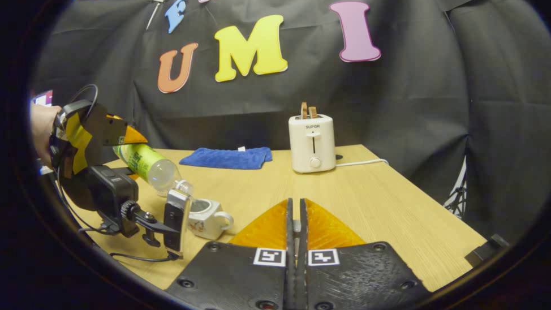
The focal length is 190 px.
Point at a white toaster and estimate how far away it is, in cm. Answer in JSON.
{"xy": [311, 129], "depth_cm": 49.4}
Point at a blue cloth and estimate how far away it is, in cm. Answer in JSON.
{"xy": [208, 158], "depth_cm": 66.9}
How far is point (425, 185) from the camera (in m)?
0.647
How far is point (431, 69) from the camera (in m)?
0.557
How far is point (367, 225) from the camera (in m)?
0.242
